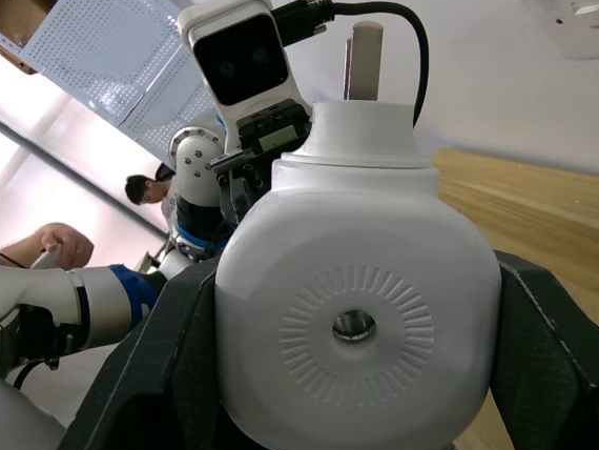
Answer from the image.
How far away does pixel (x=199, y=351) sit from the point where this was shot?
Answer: ~7.4 cm
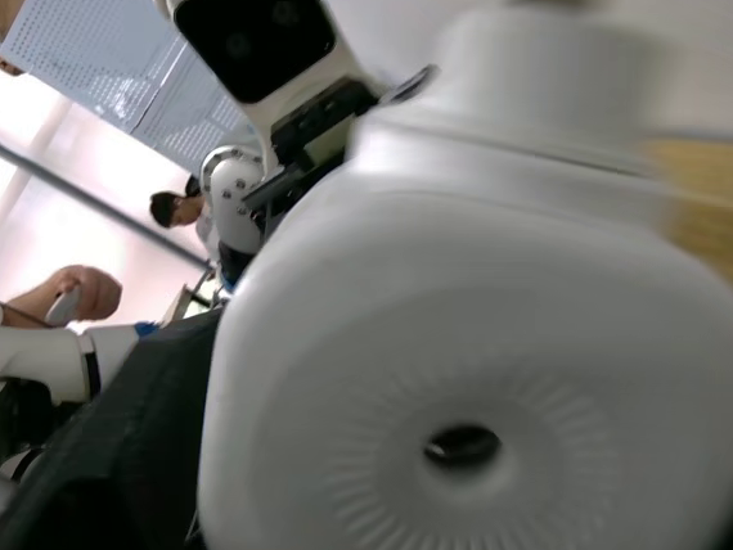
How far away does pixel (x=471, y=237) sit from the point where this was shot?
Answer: ~5.7 cm
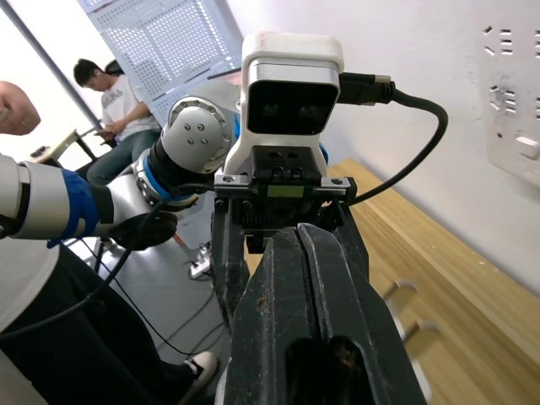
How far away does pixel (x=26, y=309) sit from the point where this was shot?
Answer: ~65.7 cm
